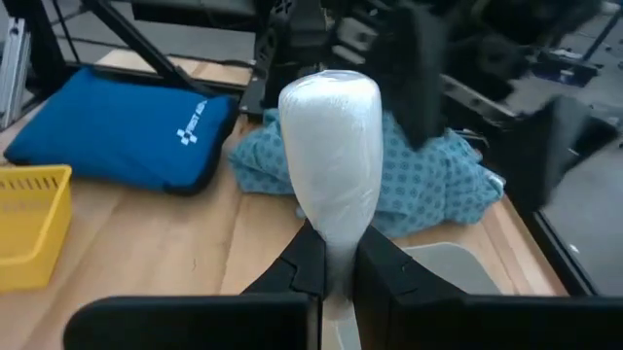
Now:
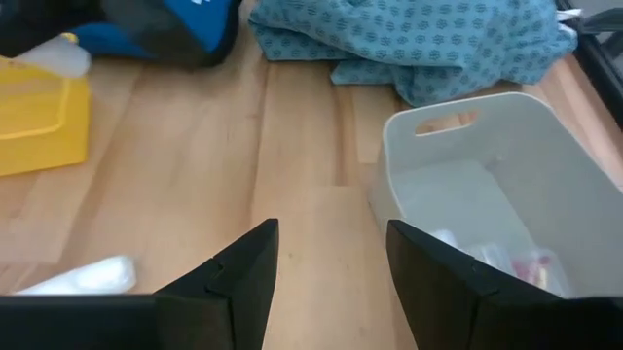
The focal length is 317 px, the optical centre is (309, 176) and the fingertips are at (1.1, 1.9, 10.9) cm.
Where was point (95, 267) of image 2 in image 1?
out of view
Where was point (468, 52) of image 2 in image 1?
[410, 201]
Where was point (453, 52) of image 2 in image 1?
[397, 201]
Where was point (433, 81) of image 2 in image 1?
[384, 222]
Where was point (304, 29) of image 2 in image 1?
[273, 172]
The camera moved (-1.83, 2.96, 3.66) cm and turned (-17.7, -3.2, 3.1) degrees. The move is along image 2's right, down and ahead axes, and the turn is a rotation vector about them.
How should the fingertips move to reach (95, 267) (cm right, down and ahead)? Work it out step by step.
Same point in image 1: out of view, so can't triangulate
Estimated depth ≈ 21.4 cm
Right of the camera ≈ -14.6 cm
Down from the camera ≈ 6.2 cm
Offset = (right, down, depth) − fingertips = (-14.6, 6.2, 21.4) − (1.1, 1.9, 10.9) = (-15.7, 4.3, 10.5) cm
Would closing now pinch that exact spot? no
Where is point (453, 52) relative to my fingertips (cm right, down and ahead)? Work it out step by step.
Same point in image 1: (397, 201)
Lens distortion: small
With the camera's turn undone = (397, 201) rotated by (17.7, 3.2, -3.1) degrees = (418, 96)
Disparity in y = 96 − 52 = 44 px
Pixels from centre = 96 − 176 = -80 px
Depth = (focal length × move down − pixels from centre × move ahead) ÷ disparity = (317 × 2.96 − (-80) × 3.66) ÷ 44 = (938.32 − (-292.8)) ÷ 44 = 1231.12 ÷ 44 = 28.0 cm
Right of the camera ≈ 12.9 cm
Down from the camera ≈ -11.1 cm
Offset = (right, down, depth) − fingertips = (12.9, -11.1, 28.0) − (1.1, 1.9, 10.9) = (11.8, -13.0, 17.1) cm
Would closing now pinch that exact spot? no
